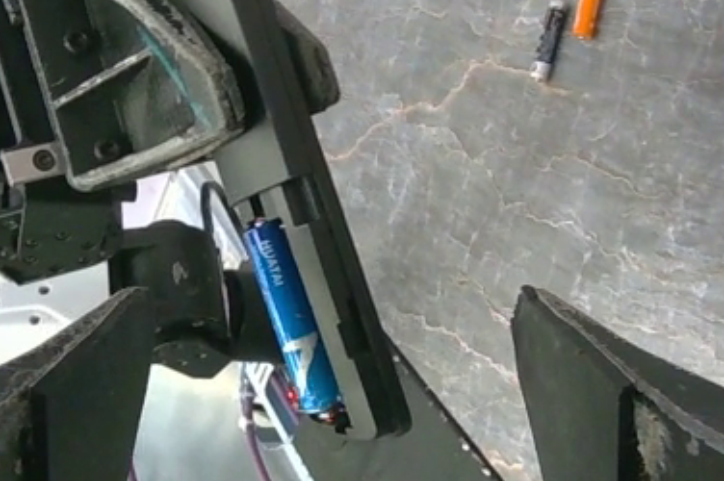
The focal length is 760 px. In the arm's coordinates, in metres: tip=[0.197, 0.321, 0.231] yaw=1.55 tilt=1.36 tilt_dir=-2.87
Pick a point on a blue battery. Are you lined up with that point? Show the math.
Blue battery: at (270, 249)
Where the gripper would land if it went straight down: (334, 303)
Error right in the image ≈ -0.015 m
Error up in the image ≈ 0.015 m
Image right, in the arm's axes = (cos(yaw), sin(yaw)) = (cos(1.55), sin(1.55)) = (0.021, 1.000)
Image up, in the arm's axes = (-sin(yaw), cos(yaw)) = (-1.000, 0.021)
Move = error right × image right + error up × image up = -0.015 × (0.021, 1.000) + 0.015 × (-1.000, 0.021) = (-0.015, -0.015) m
Goal = tip + move = (0.197, 0.321) + (-0.015, -0.015) = (0.182, 0.306) m
Distance to move = √((-0.015)² + (-0.015)²) = 0.021 m
Lined up (within 0.02 m)? 0.021 ≥ 0.02, so no
